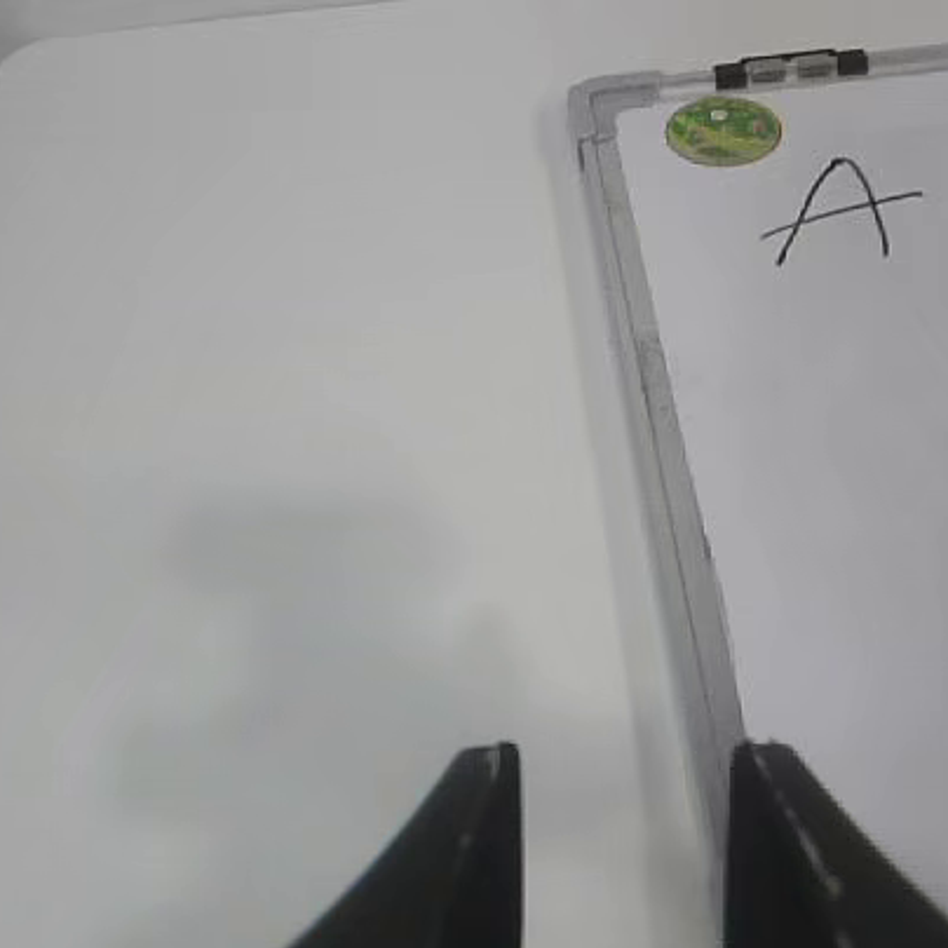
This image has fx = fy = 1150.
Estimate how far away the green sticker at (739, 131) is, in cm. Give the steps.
Real span ≈ 5.6 cm
Edge pixels: (667, 131), (780, 131)
Span in pixels = 780 - 667 = 113 px
Depth = focal length · real span / span in pixels = 1150 · 5.6 / 113 = 57.0 cm
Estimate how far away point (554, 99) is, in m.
0.604
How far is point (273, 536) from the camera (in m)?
0.432
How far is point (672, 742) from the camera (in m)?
0.383
